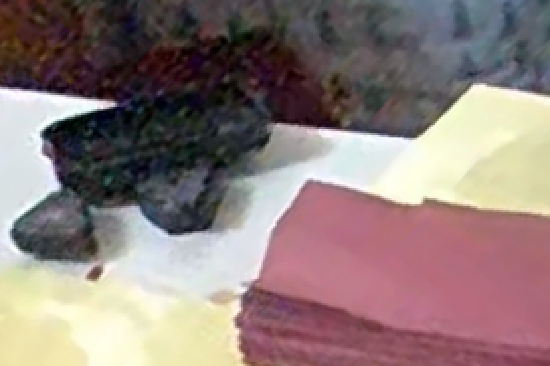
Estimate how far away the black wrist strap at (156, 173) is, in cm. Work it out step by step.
Edge pixels: (26, 210), (261, 149)
Real size ≈ 12.2 cm
Size in the image = √((261 - 26)² + (210 - 149)²) = 243 px
Focal length ≈ 1420 px
Depth = focal length × real size / size in the image = 1420 × 12.2 / 243 = 71.3 cm
